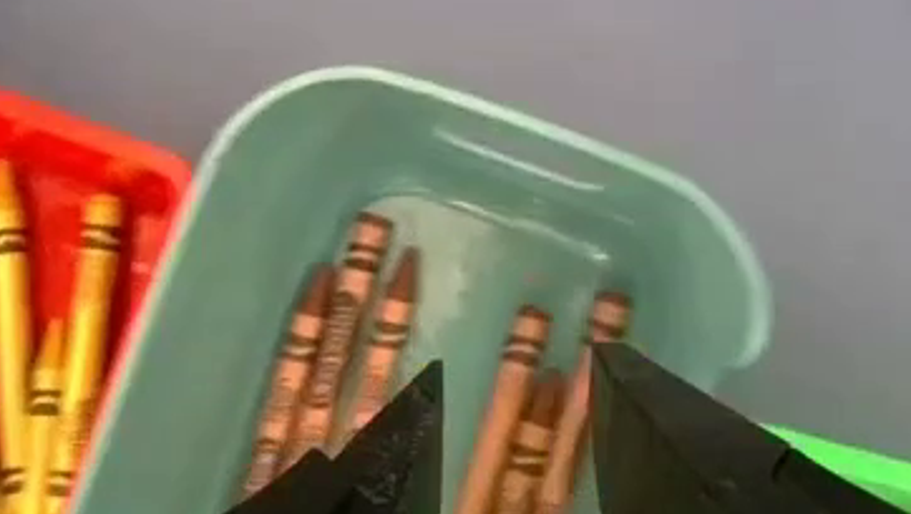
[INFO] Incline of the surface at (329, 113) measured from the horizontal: 80 degrees
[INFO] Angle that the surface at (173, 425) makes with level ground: 84 degrees
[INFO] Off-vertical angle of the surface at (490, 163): 9 degrees
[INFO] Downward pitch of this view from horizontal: 85 degrees
